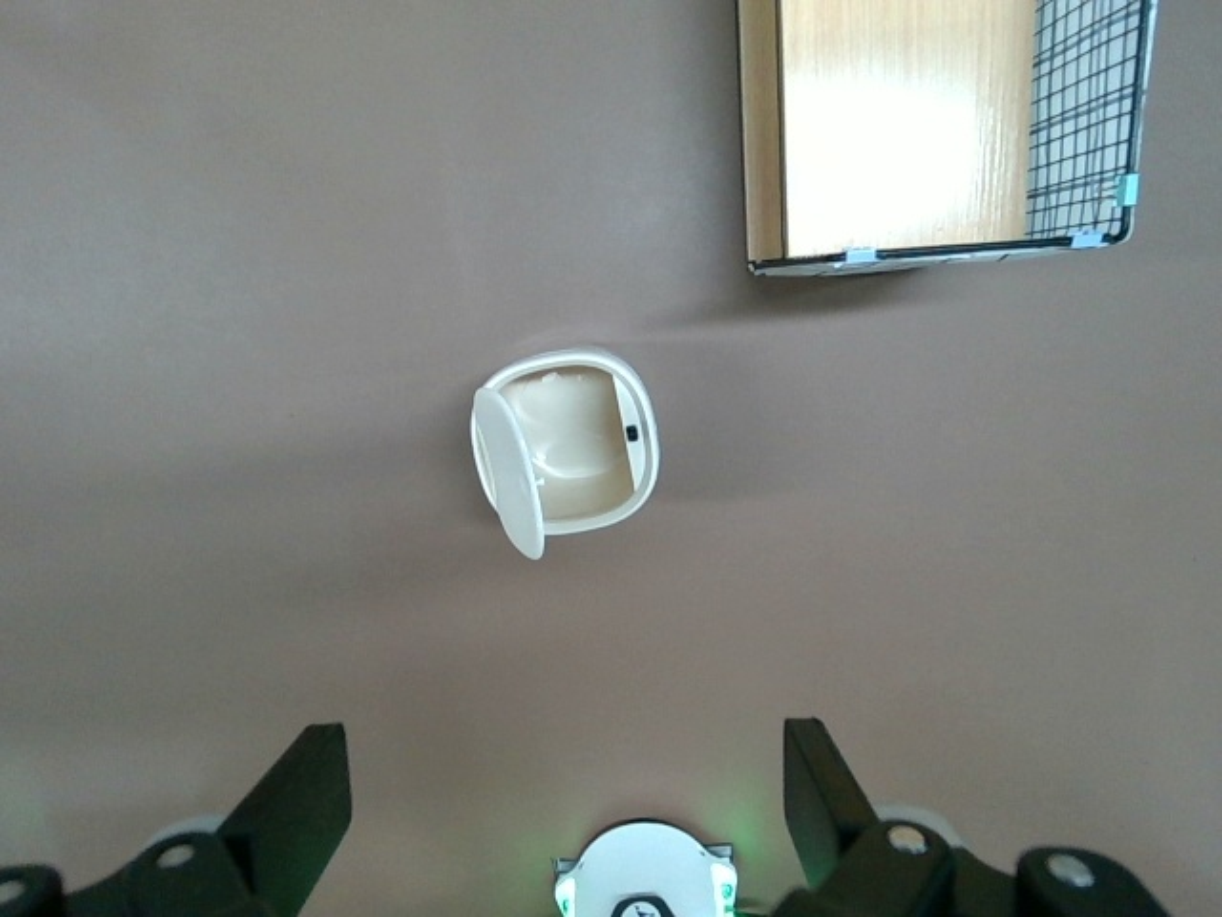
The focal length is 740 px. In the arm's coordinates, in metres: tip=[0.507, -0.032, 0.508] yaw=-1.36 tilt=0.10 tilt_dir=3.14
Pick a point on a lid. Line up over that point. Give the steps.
Lid: at (506, 457)
Going straight down, the gripper lands at: (619, 412)
Offset right in the image ≈ -0.082 m
Offset up in the image ≈ -0.029 m
Image right, in the arm's axes = (cos(yaw), sin(yaw)) = (cos(-1.36), sin(-1.36)) = (0.209, -0.978)
Image up, in the arm's axes = (-sin(yaw), cos(yaw)) = (0.978, 0.209)
Move = offset right × image right + offset up × image up = -0.082 × (0.209, -0.978) + (-0.029) × (0.978, 0.209) = (-0.045, 0.074) m
Target = tip + move = (0.507, -0.032) + (-0.045, 0.074) = (0.462, 0.042) m
Length of the move = √((-0.045)² + 0.074²) = 0.087 m
Lined up to begin with (within 0.02 m)? 0.087 ≥ 0.02, so no
